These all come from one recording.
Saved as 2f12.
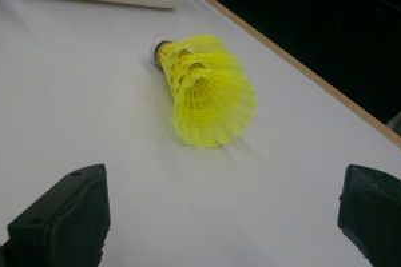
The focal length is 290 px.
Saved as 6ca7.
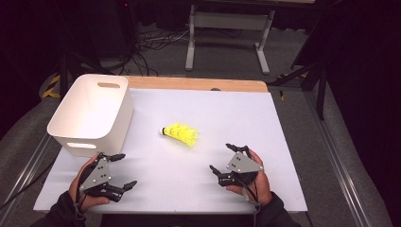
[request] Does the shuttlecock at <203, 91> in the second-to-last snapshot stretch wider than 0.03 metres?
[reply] Yes
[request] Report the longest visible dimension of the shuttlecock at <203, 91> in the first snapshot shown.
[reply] 0.093 metres
